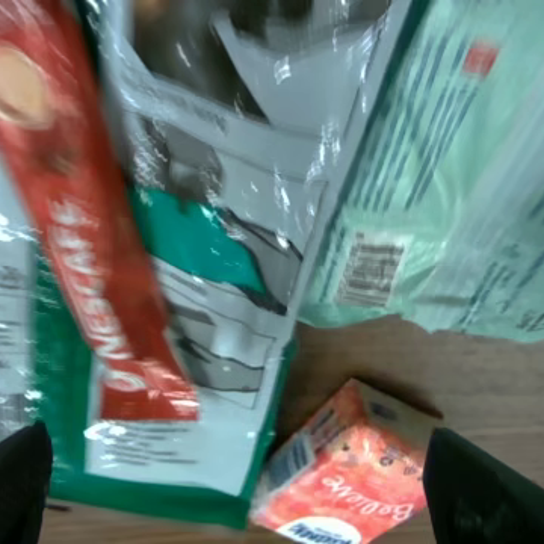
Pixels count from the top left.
### Sideways adjustment for the black barcode at pixel (374, 259)? Use millimetres.
35 mm to the right

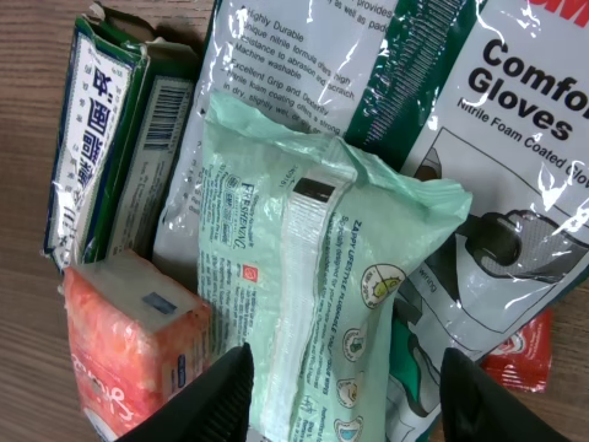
### Sideways adjustment for the green package at pixel (323, 226)? Use millimetres.
6 mm to the left

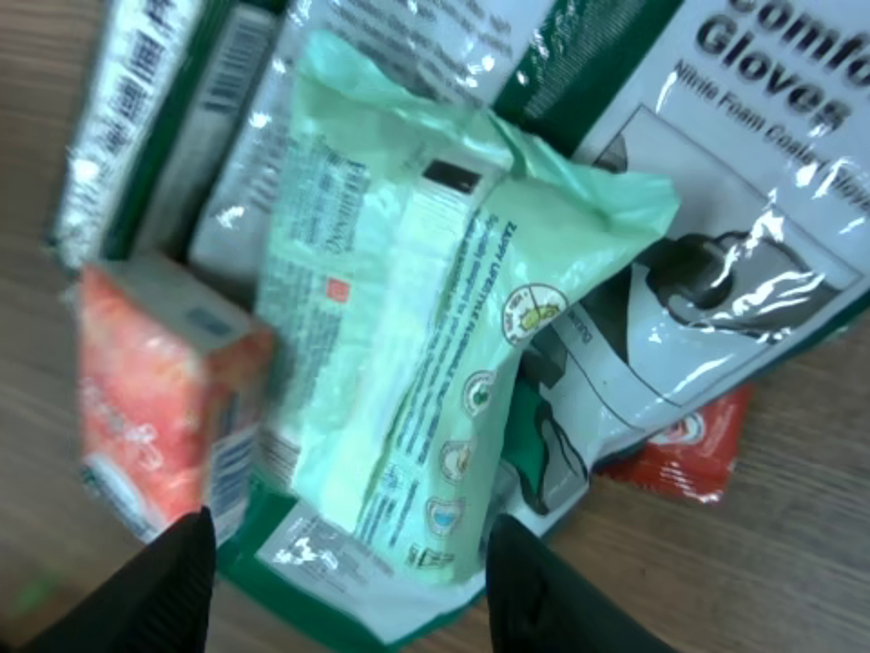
### Sideways adjustment for the green package at pixel (450, 233)? Use millimetres.
19 mm to the right

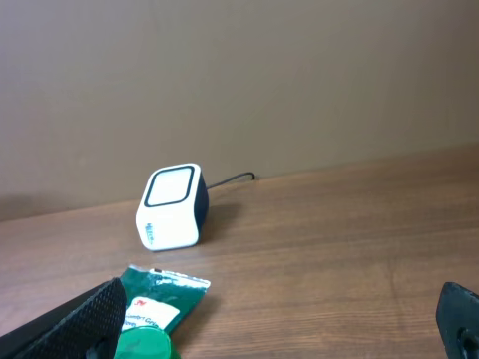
### Sideways adjustment for the printed label at pixel (148, 312)? Use millimetres.
136 mm to the left

